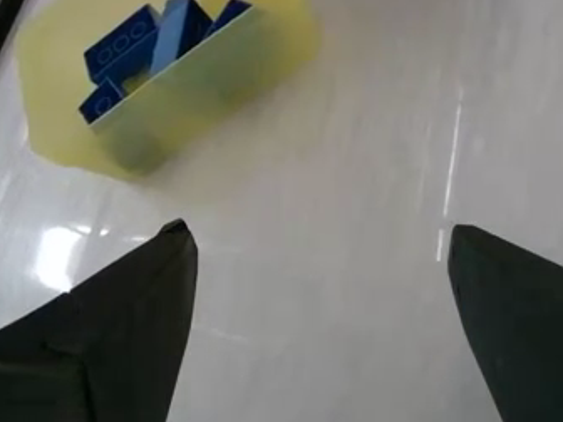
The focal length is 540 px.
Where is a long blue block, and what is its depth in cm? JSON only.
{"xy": [134, 29], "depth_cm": 38.8}
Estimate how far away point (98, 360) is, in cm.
6.1
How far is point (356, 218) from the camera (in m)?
0.281
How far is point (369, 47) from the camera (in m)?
0.320
